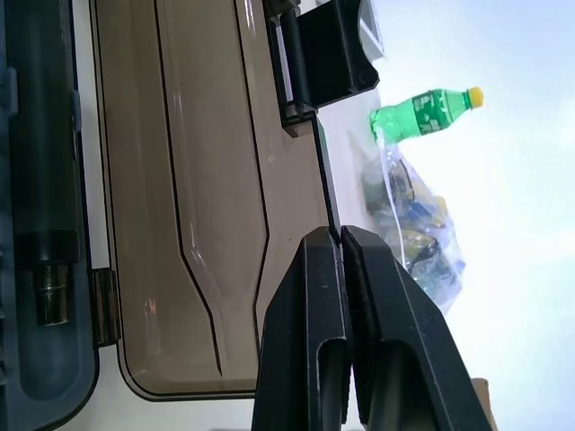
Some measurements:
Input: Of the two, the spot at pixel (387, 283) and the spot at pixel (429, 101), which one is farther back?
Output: The spot at pixel (429, 101)
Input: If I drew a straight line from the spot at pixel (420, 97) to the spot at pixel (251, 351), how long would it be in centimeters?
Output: Approximately 56.4 centimetres
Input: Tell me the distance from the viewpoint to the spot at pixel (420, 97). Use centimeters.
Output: Approximately 57.9 centimetres
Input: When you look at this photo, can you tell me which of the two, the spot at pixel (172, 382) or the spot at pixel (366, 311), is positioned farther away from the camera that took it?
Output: The spot at pixel (172, 382)
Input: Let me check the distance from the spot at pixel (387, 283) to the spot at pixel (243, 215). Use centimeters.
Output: Approximately 6.7 centimetres
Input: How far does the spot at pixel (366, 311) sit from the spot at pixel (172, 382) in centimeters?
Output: Approximately 10.2 centimetres
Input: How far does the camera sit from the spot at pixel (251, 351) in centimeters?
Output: Approximately 12.5 centimetres
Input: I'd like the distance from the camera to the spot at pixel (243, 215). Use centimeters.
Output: Approximately 12.4 centimetres
